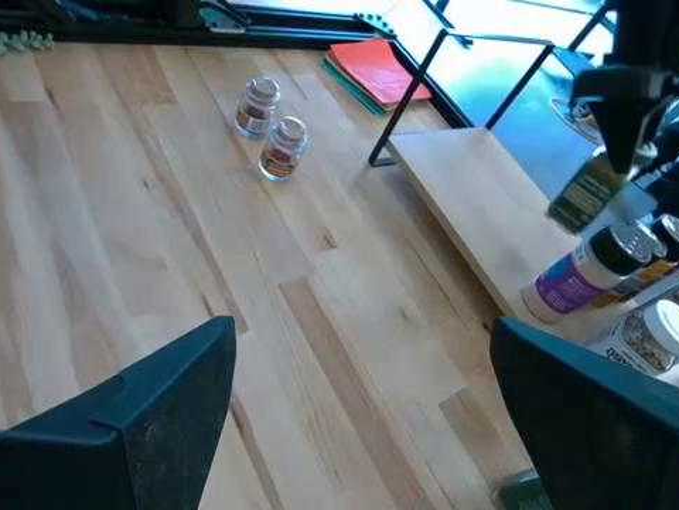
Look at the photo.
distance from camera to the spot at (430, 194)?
52.2 cm

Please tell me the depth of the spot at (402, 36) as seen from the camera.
80.9 cm

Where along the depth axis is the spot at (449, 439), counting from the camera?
40.0 cm

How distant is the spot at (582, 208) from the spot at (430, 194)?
15.3 cm

